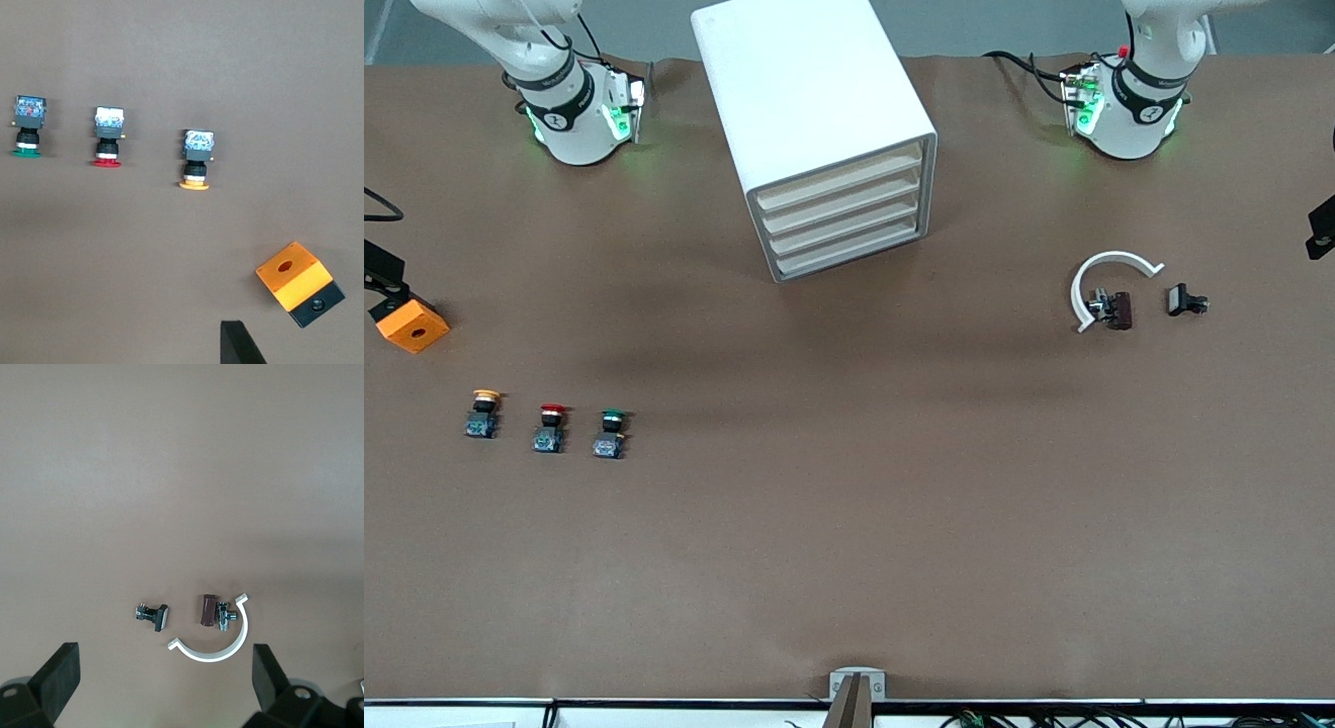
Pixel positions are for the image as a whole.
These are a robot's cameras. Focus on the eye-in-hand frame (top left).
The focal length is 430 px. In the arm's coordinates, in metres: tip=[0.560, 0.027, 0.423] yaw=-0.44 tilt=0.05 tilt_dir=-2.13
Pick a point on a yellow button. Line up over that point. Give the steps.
Yellow button: pixel (196, 159)
Spot straight below the gripper: (112, 166)
Error right in the picture: about 0.109 m
Error up in the picture: about 0.008 m
Picture right, in the arm's axes = (cos(yaw), sin(yaw)) = (cos(-0.44), sin(-0.44)) = (0.905, -0.426)
Picture up, in the arm's axes = (-sin(yaw), cos(yaw)) = (0.426, 0.905)
Move = error right * picture right + error up * picture up = 0.109 * (0.905, -0.426) + 0.008 * (0.426, 0.905) = (0.102, -0.039) m
New position = tip + move = (0.560, 0.027) + (0.102, -0.039) = (0.662, -0.012) m
Length of the move = sqrt(0.102^2 + (-0.039)^2) = 0.109 m
Lined up before moving (within 0.02 m)? 0.109 >= 0.02, so no
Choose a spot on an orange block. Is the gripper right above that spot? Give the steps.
Orange block: pixel (298, 283)
Spot straight below the gripper: (112, 166)
Error right in the picture: about 0.232 m
Error up in the picture: about -0.144 m
Picture right, in the arm's axes = (cos(yaw), sin(yaw)) = (cos(-0.44), sin(-0.44)) = (0.905, -0.426)
Picture up, in the arm's axes = (-sin(yaw), cos(yaw)) = (0.426, 0.905)
Move = error right * picture right + error up * picture up = 0.232 * (0.905, -0.426) + (-0.144) * (0.426, 0.905) = (0.149, -0.229) m
New position = tip + move = (0.560, 0.027) + (0.149, -0.229) = (0.709, -0.202) m
Length of the move = sqrt(0.149^2 + (-0.229)^2) = 0.273 m
Lined up (within 0.02 m)? 0.273 >= 0.02, so no
